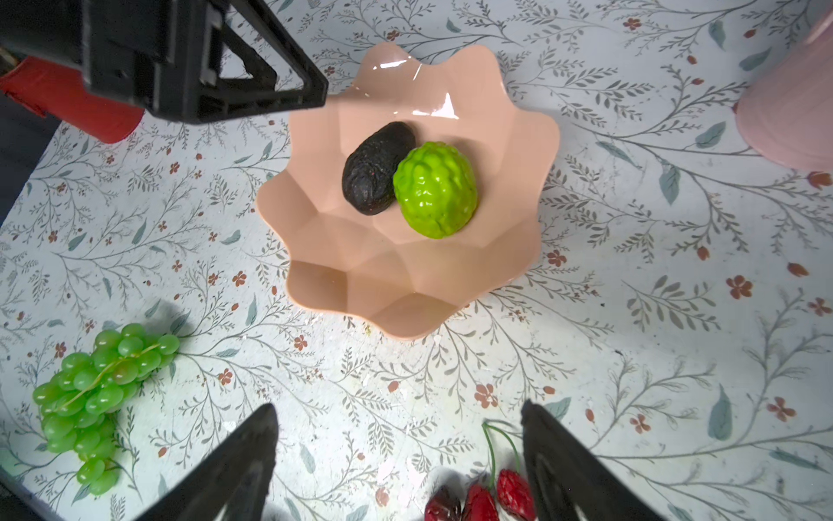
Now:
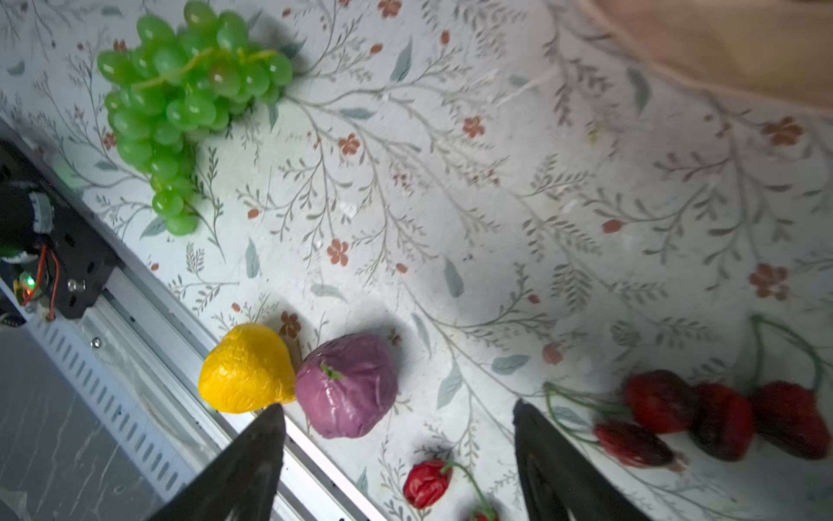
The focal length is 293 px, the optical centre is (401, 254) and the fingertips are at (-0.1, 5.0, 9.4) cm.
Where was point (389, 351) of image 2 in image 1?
out of view
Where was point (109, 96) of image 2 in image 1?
[43, 409]
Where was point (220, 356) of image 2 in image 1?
out of view
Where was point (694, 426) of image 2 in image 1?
out of view
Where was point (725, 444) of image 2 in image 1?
out of view
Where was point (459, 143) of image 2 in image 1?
[293, 356]
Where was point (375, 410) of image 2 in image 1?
out of view
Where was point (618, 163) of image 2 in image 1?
[386, 343]
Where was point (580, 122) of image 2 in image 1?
[359, 323]
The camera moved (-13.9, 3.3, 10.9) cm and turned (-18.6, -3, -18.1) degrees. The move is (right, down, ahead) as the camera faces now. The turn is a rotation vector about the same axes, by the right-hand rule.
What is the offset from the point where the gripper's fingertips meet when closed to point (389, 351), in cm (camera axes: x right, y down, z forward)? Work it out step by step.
In image 1: out of view, so can't triangulate
Depth ≈ 18.3 cm
Right of the camera ≈ -0.8 cm
Down from the camera ≈ 5.7 cm
From the fingertips = (right, down, depth) - fingertips = (-0.8, 5.7, 18.3) - (-0.1, 5.0, 9.4) = (-0.7, 0.7, 8.9) cm
Is that point where the fingertips would close? no
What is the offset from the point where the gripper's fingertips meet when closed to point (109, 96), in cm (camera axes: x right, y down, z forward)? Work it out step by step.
In image 1: (43, 409)
Lens distortion: small, but non-square pixels can throw off triangulation
Depth ≈ 19.5 cm
Right of the camera ≈ -19.5 cm
Down from the camera ≈ -9.9 cm
From the fingertips = (right, down, depth) - fingertips = (-19.5, -9.9, 19.5) - (-0.1, 5.0, 9.4) = (-19.4, -14.9, 10.1) cm
Is that point where the fingertips would close? no
